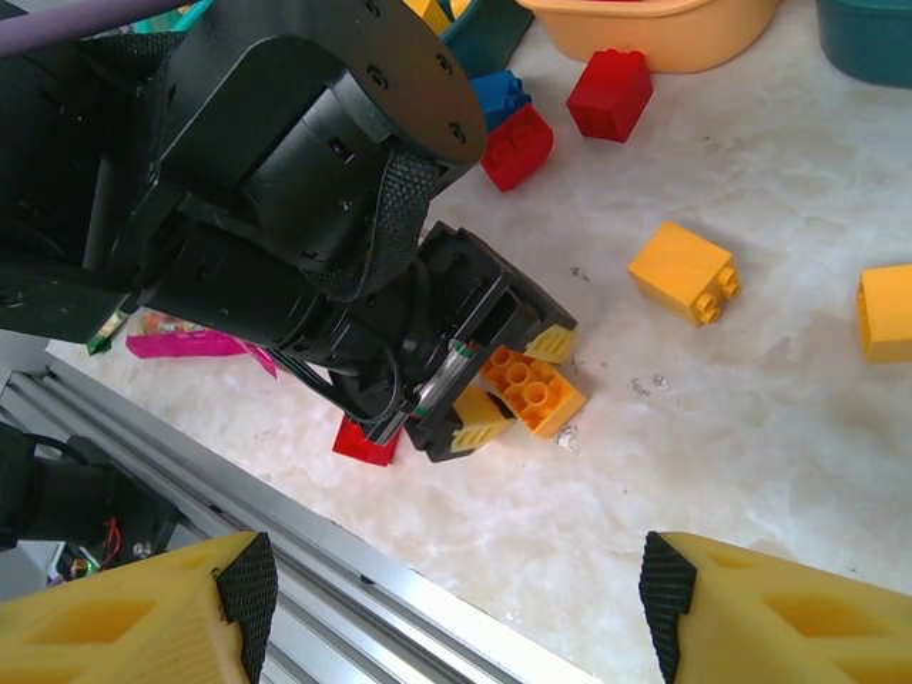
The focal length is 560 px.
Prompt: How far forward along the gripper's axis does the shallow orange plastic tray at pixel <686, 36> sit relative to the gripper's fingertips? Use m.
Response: roughly 0.276 m

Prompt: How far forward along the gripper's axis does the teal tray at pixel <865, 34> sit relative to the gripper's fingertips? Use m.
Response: roughly 0.210 m

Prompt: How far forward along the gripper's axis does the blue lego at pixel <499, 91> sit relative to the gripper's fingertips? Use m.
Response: roughly 0.333 m

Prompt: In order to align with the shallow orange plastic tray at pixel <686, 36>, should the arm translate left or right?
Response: right

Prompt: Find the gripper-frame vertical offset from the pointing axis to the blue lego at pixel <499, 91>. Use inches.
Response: up 2.5 in

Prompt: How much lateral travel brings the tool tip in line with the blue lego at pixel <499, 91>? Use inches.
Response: right 1.1 in

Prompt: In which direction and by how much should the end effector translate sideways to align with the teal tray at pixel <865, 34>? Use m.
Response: right 0.180 m

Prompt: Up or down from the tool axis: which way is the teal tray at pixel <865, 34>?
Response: up

